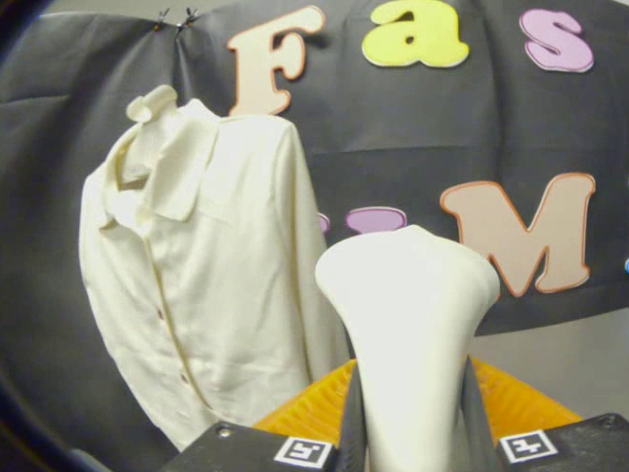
Give me the range from the camera to the surface at (233,330).
11.9 in.
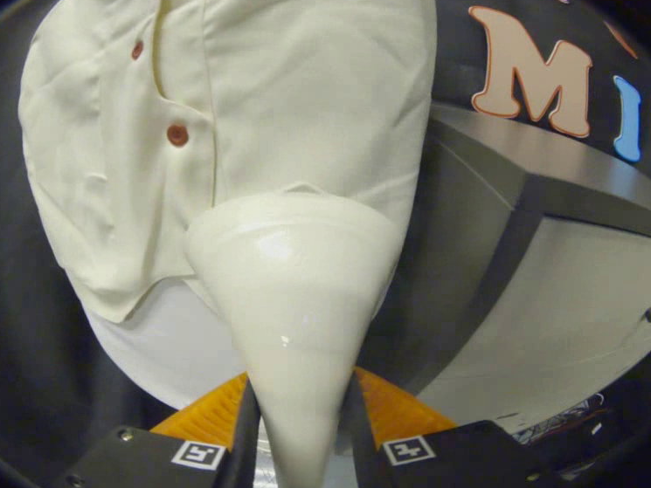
Give me the range from the camera to the surface at (368,457).
2.4 in.
